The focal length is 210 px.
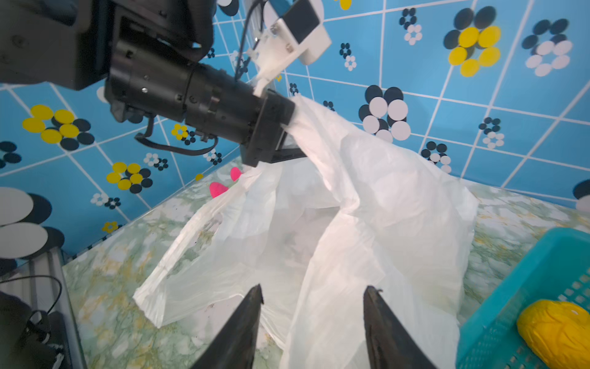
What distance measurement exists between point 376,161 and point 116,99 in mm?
237

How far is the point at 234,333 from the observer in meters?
0.063

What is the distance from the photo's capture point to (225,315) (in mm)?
339

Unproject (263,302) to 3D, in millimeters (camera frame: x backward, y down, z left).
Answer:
(-338, 191, 79)

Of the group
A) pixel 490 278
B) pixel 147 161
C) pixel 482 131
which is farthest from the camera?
pixel 147 161

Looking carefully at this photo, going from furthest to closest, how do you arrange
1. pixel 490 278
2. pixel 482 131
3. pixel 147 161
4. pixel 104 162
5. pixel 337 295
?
1. pixel 147 161
2. pixel 104 162
3. pixel 482 131
4. pixel 490 278
5. pixel 337 295

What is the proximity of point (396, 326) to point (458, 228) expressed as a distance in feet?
0.760

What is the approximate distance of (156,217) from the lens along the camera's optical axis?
0.537 m

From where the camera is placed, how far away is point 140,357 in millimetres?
310

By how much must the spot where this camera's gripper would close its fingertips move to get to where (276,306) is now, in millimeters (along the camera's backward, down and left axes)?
(-247, 149, 57)

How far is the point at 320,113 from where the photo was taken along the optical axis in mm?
202

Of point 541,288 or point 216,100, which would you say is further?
point 541,288

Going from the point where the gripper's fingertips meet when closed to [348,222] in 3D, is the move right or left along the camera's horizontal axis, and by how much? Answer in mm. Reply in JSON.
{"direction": "right", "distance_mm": 33}

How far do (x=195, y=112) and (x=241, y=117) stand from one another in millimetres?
39

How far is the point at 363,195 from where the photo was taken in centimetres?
21.6

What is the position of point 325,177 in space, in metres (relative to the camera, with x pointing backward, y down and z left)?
(-0.181, -0.001, -0.013)

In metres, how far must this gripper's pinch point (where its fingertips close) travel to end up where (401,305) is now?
0.103

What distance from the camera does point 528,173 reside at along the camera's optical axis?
1.513ft

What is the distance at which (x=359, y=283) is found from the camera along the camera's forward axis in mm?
151

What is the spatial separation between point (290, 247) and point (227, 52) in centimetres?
62.7

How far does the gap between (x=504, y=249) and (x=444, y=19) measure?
44.1cm

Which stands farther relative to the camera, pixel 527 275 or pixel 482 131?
pixel 482 131

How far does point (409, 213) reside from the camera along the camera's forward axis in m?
0.229

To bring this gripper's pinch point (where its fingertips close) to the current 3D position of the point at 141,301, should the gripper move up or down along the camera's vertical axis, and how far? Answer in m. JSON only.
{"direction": "down", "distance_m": 0.045}

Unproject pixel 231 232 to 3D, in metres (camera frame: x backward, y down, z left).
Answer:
(-0.292, 0.073, 0.113)

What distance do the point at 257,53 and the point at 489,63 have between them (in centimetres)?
47.7

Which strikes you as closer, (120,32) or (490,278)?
(120,32)
